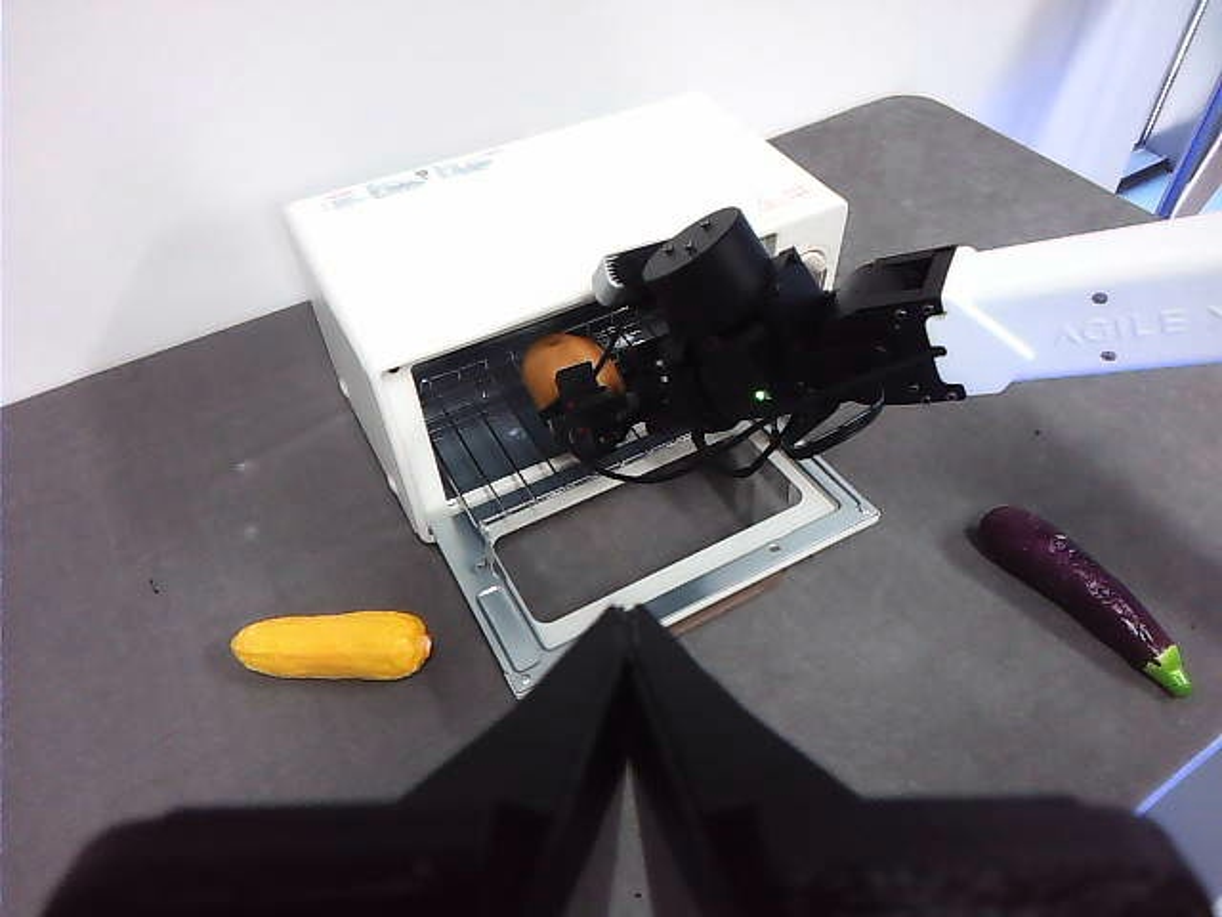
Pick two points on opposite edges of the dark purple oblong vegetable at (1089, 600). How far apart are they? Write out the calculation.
Physical span: about 3.8 cm
Edge pixels: (1076, 618), (1110, 574)
Span in pixels = sqrt((1110 - 1076)^2 + (618 - 574)^2) = 56 px
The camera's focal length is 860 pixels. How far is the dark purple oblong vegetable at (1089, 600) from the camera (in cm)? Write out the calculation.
Depth = focal length * physical span / span in pixels = 860 * 3.8 / 56 = 58.4 cm
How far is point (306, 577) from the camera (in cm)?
65.8
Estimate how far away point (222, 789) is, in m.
0.550
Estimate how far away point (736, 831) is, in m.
0.060
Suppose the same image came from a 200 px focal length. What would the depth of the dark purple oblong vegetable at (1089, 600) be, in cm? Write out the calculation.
Depth = focal length * physical span / span in pixels = 200 * 3.8 / 56 = 13.6 cm
